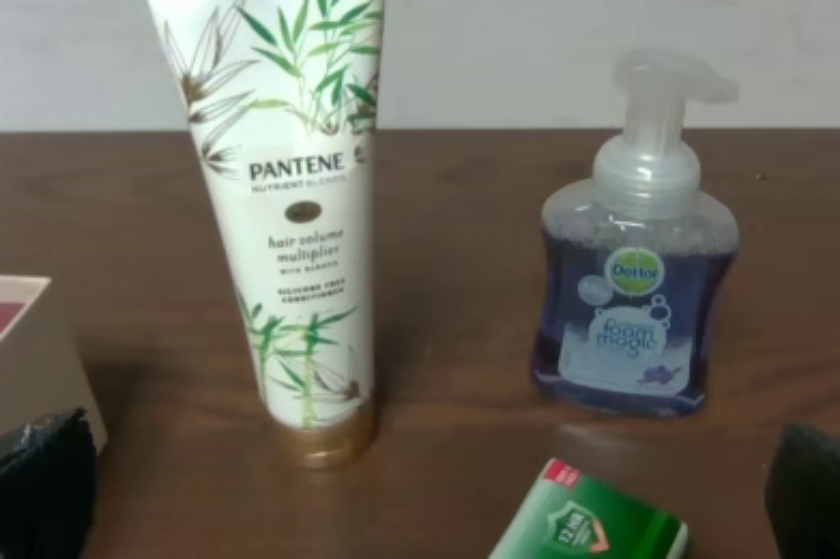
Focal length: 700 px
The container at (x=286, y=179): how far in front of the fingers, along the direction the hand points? approximately 154 millimeters
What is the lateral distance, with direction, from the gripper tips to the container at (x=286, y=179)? left by 48 millimeters
